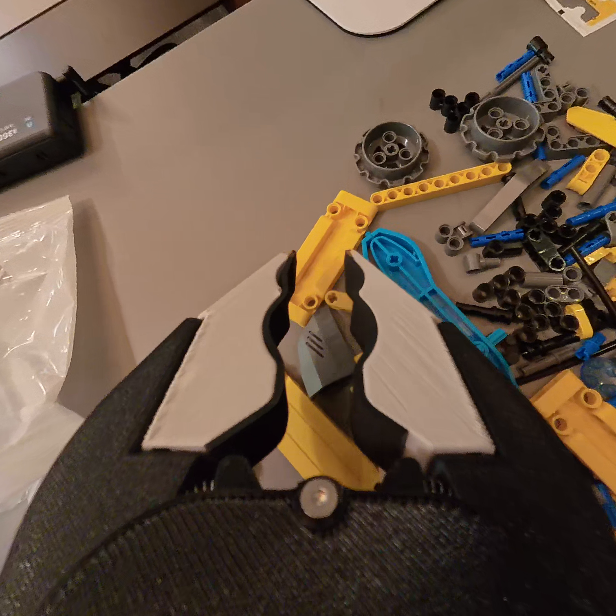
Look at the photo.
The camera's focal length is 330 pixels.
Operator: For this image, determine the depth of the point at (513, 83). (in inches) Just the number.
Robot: 7
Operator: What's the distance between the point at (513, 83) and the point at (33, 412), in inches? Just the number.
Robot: 11
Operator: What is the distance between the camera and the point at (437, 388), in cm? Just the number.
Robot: 7
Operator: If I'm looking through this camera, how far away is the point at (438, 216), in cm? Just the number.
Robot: 16
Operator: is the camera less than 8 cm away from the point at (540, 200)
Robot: No
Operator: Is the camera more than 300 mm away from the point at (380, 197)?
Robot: No
